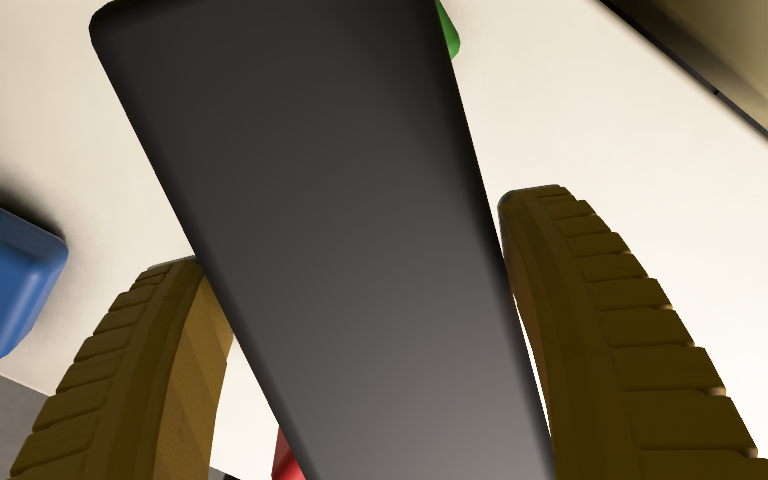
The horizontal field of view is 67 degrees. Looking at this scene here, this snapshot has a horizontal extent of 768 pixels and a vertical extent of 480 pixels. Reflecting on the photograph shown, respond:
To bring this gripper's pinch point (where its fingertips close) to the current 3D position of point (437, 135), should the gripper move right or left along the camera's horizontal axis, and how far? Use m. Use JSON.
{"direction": "right", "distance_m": 0.020}

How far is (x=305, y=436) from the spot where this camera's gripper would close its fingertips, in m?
0.053

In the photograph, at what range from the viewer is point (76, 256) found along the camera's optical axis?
1.677 feet

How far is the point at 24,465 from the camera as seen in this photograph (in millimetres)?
90

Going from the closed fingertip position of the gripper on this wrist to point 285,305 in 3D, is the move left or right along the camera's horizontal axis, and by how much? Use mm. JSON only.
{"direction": "left", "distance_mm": 20}

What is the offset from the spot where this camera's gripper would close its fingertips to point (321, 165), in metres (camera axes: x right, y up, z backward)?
(-0.009, 0.028, 0.024)

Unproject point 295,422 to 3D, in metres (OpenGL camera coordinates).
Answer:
(-0.026, -0.054, -0.173)

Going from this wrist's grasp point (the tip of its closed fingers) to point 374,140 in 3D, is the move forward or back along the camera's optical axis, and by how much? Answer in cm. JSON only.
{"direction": "back", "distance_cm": 2.5}

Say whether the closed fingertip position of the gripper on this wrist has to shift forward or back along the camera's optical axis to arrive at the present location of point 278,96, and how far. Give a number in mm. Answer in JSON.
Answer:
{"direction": "back", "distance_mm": 31}

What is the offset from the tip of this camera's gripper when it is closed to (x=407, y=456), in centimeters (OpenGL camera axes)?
(1.4, -5.8, -1.2)

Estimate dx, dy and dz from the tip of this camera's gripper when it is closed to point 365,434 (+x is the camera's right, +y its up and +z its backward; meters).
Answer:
(0.001, -0.050, -0.008)

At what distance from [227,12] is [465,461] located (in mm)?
145

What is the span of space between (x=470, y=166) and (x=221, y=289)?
73mm

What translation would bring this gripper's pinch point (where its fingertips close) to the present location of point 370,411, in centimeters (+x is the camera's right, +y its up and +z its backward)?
(0.3, -4.2, -0.5)

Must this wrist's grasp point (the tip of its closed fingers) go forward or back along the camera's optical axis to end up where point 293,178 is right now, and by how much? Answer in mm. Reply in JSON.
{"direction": "back", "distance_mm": 23}

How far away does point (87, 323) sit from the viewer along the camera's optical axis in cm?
53.7

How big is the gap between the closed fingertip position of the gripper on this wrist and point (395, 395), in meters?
0.038

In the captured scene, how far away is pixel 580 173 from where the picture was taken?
511 mm

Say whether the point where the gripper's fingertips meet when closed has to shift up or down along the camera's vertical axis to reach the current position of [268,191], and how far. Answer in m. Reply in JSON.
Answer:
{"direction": "up", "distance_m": 0.021}
